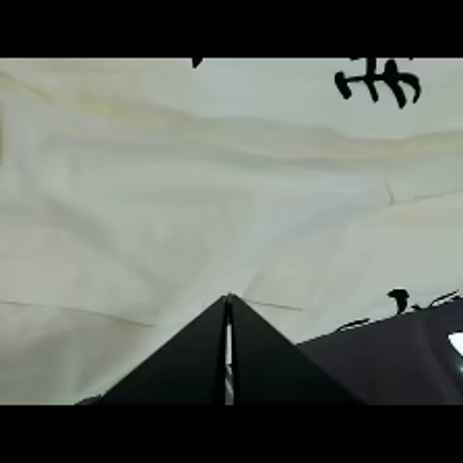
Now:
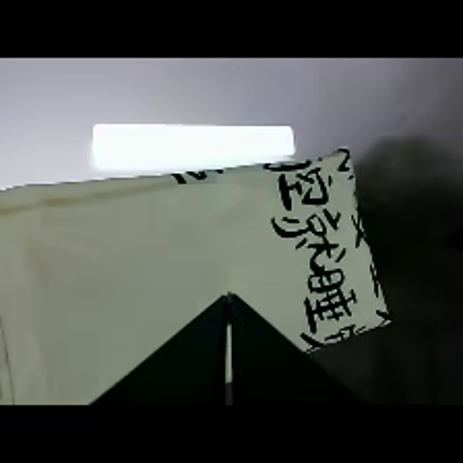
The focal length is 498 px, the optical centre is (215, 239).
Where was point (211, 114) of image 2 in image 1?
out of view
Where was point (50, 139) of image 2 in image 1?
out of view
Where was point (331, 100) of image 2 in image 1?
out of view
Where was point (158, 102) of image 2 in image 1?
out of view
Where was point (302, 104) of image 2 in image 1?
out of view
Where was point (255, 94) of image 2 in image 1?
out of view
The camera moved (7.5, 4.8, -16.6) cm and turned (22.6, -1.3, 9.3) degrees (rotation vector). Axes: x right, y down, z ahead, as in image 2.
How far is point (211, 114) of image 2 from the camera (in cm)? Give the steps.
In image 1: out of view, so can't triangulate
Estimated depth: about 45.2 cm
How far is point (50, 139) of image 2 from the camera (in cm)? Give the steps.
In image 1: out of view, so can't triangulate
Estimated depth: about 40.1 cm
